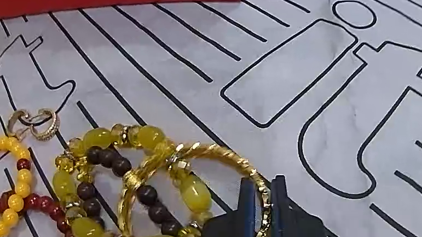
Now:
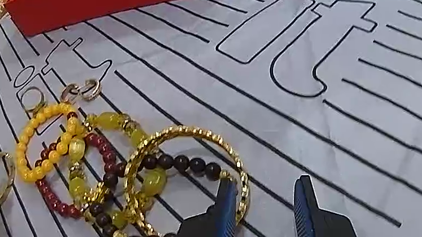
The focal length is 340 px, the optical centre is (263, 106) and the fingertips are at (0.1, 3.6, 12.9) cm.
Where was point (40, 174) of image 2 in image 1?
out of view
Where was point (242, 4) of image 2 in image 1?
[260, 26]
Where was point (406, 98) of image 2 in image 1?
out of view
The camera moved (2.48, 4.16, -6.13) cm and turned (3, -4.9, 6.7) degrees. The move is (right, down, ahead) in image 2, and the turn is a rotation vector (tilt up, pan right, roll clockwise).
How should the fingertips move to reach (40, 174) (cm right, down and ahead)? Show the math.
Match in image 1: out of view, so can't triangulate
Depth ≈ 16.9 cm
Right of the camera ≈ -13.4 cm
Down from the camera ≈ 4.1 cm
From the fingertips = (right, down, depth) − fingertips = (-13.4, 4.1, 16.9) − (0.1, 3.6, 12.9) = (-13.5, 0.5, 4.0) cm
Is that point where the fingertips would close? no
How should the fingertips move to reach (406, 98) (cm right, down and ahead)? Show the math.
Match in image 1: out of view, so can't triangulate
Depth ≈ 17.0 cm
Right of the camera ≈ 7.6 cm
Down from the camera ≈ -0.4 cm
From the fingertips = (right, down, depth) − fingertips = (7.6, -0.4, 17.0) − (0.1, 3.6, 12.9) = (7.5, -4.0, 4.1) cm
Is that point where the fingertips would close? no
